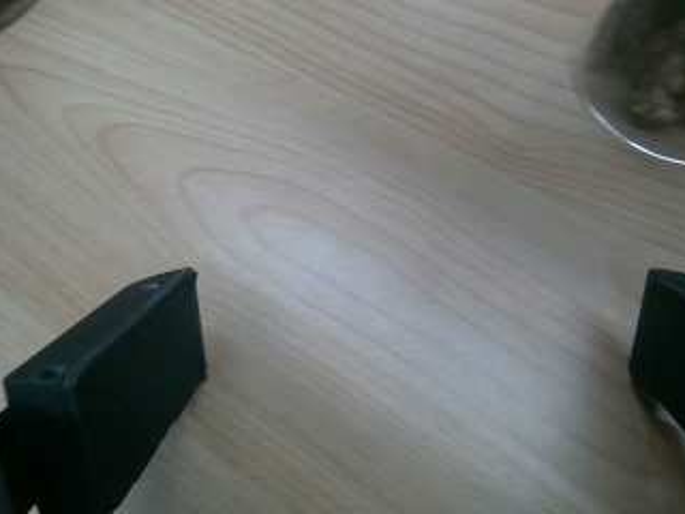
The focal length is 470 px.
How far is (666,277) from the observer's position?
0.074 metres

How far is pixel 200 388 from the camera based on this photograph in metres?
0.098

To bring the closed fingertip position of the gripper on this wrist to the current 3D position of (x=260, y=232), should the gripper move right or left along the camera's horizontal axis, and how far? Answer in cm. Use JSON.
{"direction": "left", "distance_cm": 3.7}

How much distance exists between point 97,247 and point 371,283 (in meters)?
0.066

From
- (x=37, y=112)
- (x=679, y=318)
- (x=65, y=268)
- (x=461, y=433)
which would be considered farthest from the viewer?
(x=37, y=112)

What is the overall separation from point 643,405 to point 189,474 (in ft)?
0.295

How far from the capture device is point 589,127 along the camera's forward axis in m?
0.123

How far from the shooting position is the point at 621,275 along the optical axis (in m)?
0.102

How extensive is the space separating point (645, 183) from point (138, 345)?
120 mm

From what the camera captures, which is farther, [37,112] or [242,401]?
[37,112]

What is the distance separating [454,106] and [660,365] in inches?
3.35

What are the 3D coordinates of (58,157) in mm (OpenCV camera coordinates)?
(-75, -27, 129)

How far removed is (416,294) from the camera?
10.4 cm

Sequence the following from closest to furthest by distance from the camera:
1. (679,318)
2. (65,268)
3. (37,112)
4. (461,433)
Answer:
(679,318) → (461,433) → (65,268) → (37,112)

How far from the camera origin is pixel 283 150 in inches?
4.94

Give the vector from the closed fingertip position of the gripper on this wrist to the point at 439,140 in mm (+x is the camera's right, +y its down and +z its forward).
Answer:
(9, -38, 13)

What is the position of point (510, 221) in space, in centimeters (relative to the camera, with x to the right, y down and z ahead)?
(4.1, -0.9, 11.1)

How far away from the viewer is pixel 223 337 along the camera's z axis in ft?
0.336

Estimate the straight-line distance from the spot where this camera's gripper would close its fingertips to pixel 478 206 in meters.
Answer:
0.025

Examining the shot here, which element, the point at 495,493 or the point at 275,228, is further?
the point at 275,228

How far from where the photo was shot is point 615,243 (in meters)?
0.106

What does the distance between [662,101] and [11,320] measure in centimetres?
16.0

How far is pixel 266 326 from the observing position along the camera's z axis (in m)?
0.103

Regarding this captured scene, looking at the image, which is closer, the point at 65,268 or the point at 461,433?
the point at 461,433

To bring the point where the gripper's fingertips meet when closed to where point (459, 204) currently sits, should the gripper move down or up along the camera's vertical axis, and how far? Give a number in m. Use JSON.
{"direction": "up", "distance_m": 0.019}

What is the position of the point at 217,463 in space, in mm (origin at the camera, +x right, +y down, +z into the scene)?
(-24, 39, 91)
